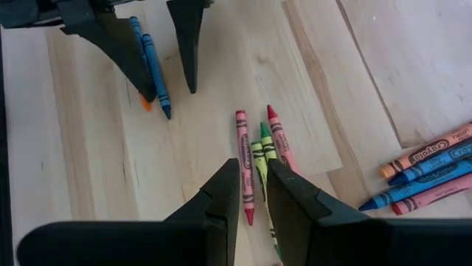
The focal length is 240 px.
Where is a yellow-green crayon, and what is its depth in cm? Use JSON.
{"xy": [256, 146], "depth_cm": 19.2}
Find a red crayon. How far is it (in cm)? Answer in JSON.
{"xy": [241, 121], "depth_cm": 19.9}
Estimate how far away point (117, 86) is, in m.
0.240
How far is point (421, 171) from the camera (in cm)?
16.4
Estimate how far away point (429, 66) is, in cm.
18.2
